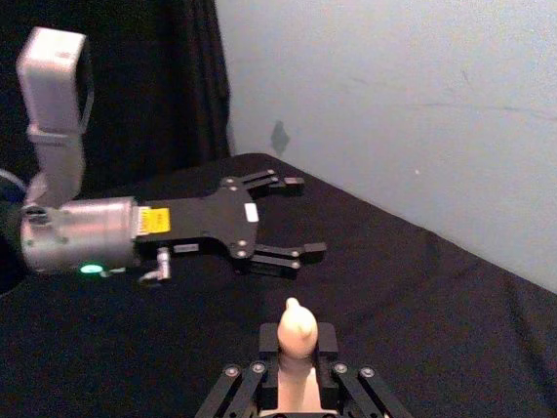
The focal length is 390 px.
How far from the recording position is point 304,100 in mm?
668

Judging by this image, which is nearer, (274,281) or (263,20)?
(274,281)

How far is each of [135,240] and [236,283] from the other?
0.582 feet

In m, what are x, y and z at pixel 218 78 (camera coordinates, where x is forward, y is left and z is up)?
(0.869, 0.136, 0.294)

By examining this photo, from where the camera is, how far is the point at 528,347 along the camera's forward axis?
1.114ft

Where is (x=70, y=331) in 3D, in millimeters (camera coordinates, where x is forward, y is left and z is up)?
(384, 210, -124)

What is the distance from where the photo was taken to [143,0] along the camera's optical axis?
0.773 meters

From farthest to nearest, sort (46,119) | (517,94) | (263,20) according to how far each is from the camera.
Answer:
(263,20)
(517,94)
(46,119)

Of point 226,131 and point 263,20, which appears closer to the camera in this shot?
point 263,20

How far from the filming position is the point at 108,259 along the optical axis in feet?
0.939

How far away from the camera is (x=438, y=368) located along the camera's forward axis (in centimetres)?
32.6

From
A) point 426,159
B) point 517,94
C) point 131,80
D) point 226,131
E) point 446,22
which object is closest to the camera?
point 517,94

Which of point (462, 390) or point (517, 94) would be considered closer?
point (462, 390)

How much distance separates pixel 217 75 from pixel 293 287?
1.974 ft

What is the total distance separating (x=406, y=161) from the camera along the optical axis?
0.526 metres

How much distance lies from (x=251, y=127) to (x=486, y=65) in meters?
0.540

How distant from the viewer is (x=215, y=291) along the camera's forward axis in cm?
43.3

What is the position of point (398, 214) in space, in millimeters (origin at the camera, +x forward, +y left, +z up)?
(564, -176, -8)

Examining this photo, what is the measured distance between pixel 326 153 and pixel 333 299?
0.320 metres

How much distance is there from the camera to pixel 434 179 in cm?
49.4

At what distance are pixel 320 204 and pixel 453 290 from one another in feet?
0.819

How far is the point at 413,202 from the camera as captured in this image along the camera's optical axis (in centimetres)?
53.6

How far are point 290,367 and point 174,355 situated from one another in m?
0.239
